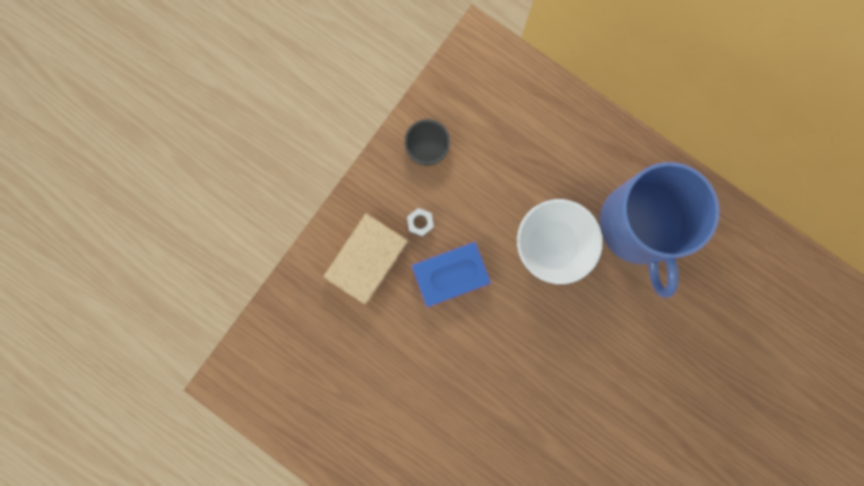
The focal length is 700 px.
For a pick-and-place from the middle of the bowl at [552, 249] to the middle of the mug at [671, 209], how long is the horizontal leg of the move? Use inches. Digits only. 4.0
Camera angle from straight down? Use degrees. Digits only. 6
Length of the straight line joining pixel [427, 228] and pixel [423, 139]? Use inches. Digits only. 4.0
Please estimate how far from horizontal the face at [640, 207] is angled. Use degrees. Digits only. 0
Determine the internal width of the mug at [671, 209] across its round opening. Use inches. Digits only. 3.4
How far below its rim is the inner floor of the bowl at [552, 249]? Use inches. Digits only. 1.4
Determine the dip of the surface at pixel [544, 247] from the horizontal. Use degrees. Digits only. 0
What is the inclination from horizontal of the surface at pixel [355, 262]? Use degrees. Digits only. 0
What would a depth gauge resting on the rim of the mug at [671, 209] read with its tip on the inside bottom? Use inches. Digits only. 3.6
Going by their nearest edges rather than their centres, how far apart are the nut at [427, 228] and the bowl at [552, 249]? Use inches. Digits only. 3.6
